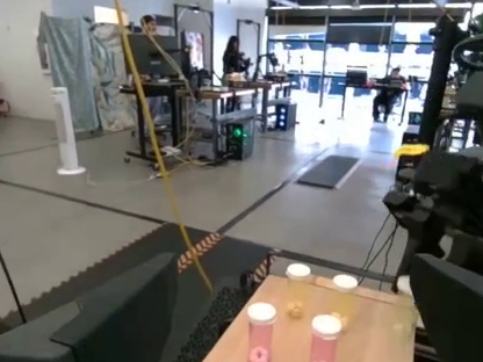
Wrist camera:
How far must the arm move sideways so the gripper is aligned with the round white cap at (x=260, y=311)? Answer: 8 millimetres to the left
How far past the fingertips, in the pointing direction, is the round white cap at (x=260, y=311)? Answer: about 203 millimetres
